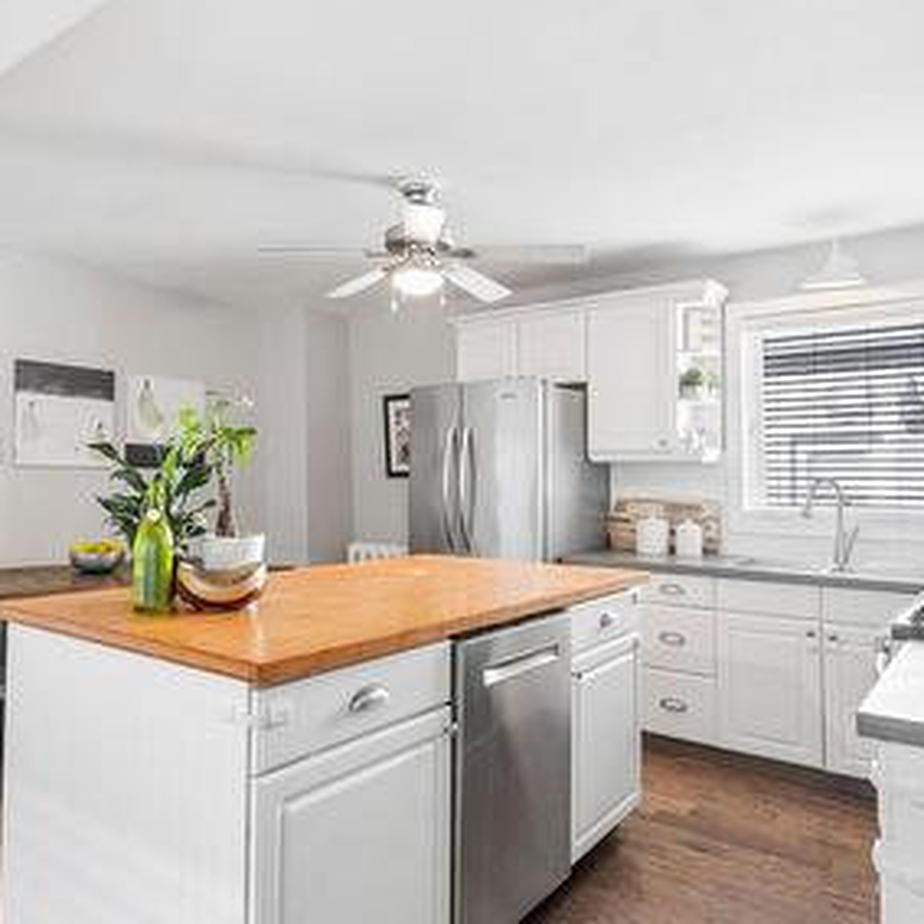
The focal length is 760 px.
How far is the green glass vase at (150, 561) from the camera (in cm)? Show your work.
Edge pixels: (153, 509), (153, 613)
Real size ≈ 24.4 cm
Size in the image = 613 − 509 = 104 px
Distance = focal length × real size / size in the image = 760 × 24.4 / 104 = 178.3 cm
